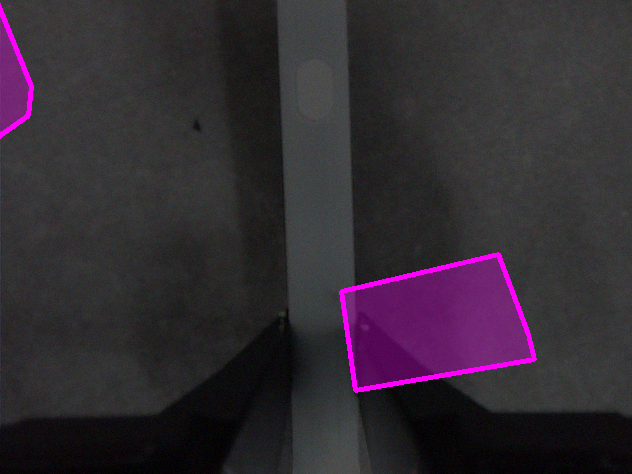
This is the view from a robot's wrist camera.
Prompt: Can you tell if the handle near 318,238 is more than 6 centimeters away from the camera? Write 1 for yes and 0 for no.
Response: 1

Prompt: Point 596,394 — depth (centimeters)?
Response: 13.9 centimeters

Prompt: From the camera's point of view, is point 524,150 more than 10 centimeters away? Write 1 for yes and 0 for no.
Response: 1

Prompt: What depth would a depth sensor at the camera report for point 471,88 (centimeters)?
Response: 14.3 centimeters

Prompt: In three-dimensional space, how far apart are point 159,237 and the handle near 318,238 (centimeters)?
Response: 5.2 centimeters

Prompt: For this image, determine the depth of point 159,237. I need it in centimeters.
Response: 13.6 centimeters

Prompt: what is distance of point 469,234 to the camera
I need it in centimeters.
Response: 14.0 centimeters

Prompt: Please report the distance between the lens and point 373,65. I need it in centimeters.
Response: 14.2 centimeters

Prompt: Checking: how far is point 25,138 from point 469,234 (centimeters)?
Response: 13.8 centimeters

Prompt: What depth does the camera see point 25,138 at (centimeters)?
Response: 13.5 centimeters

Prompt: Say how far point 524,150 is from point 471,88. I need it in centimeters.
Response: 2.6 centimeters

